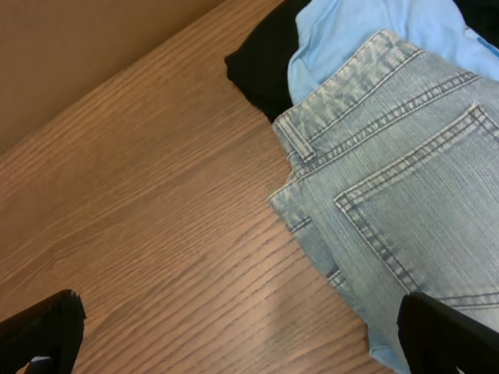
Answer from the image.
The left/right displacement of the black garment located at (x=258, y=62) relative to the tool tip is 1.6 centimeters right.
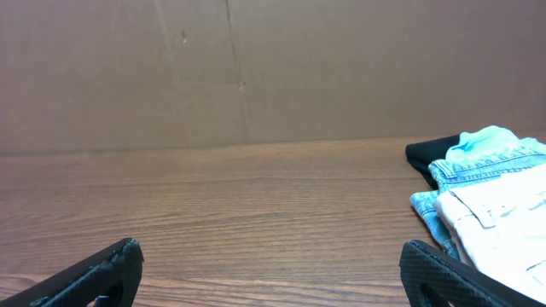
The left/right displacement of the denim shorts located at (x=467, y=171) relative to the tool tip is 26.1 centimeters right.
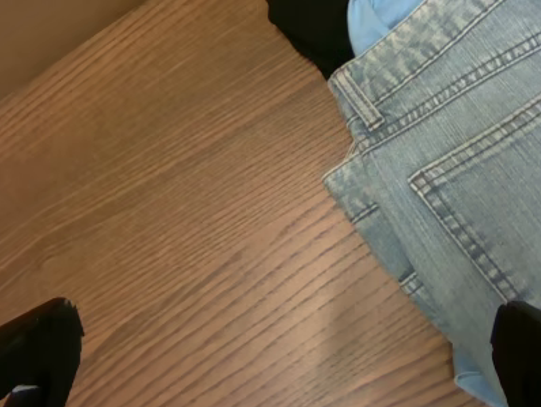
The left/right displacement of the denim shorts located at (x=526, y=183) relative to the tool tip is 13.9 centimeters right.
